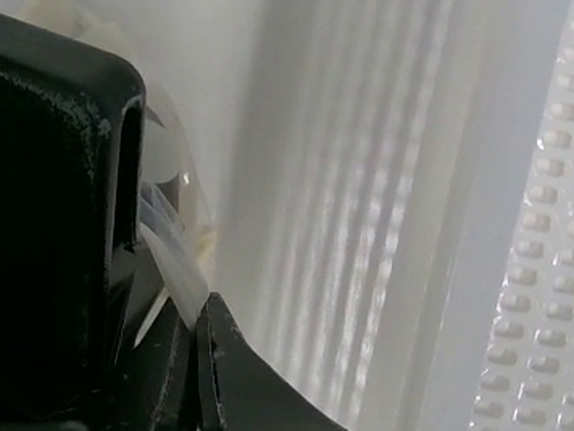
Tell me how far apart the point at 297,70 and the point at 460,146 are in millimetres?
61

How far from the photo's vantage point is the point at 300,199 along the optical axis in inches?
8.56

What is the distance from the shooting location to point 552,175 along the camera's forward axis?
23.0cm

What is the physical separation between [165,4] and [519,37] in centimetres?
12.1

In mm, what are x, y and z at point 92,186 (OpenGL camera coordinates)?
(-32, 5, -102)

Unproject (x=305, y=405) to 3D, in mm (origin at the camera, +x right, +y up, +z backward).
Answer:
(2, -26, -86)

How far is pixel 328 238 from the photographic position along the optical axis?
0.22m

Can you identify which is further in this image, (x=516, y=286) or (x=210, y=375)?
(x=516, y=286)

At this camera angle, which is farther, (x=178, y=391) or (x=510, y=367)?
(x=510, y=367)

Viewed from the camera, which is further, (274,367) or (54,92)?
(274,367)

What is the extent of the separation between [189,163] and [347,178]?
5.4cm

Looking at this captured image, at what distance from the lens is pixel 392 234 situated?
0.22 meters

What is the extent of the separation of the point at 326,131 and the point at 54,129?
0.426 ft

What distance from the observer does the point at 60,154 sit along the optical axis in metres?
0.10

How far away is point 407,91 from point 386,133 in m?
0.02

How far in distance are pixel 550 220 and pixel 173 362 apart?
0.569ft

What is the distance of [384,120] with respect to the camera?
0.723 ft

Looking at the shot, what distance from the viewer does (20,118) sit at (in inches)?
3.90

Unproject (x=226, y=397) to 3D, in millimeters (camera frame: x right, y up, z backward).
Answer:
(-8, -25, -86)

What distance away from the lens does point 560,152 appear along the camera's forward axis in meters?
0.23

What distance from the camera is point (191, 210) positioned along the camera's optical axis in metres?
0.21
